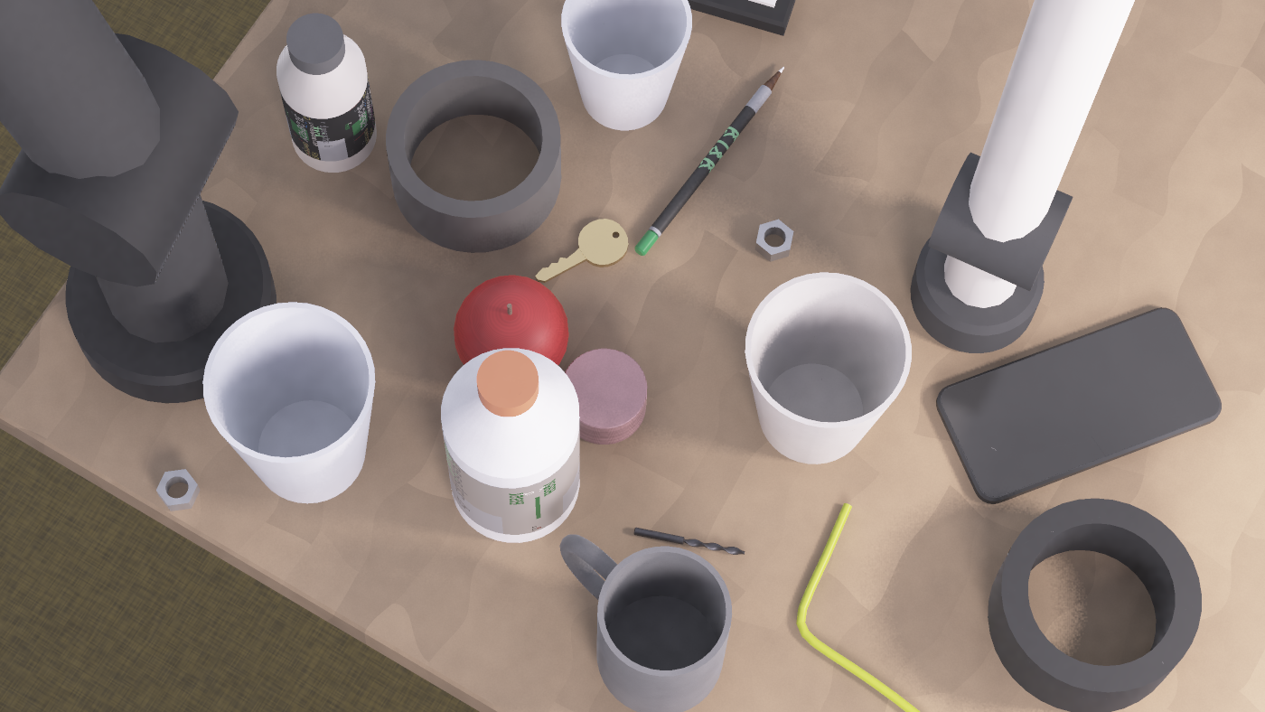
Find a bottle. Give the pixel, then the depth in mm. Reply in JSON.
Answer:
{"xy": [512, 444], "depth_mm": 1279}

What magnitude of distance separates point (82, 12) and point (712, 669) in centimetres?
45.3

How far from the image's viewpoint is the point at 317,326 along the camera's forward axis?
133.9cm

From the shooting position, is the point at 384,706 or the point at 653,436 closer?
the point at 653,436

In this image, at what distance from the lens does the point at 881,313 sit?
1.353 meters

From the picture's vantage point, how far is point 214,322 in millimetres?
1398

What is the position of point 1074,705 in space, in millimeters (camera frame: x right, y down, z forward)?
(230, 182, 1352)

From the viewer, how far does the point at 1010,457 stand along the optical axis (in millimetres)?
1407

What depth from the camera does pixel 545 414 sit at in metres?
1.280

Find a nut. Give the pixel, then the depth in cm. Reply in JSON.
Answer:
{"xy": [173, 479], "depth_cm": 139.5}

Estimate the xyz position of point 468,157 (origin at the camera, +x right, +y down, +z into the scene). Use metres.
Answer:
(-0.093, -0.112, 1.474)

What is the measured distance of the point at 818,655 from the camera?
54.08 inches

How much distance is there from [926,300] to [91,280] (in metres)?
0.452

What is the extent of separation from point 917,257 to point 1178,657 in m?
0.273

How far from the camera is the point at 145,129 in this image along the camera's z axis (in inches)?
47.56

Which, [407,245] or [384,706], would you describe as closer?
[407,245]

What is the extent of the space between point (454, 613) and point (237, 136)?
1.008 ft

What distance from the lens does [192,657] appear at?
6.793 feet

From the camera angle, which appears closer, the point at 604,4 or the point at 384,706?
the point at 604,4
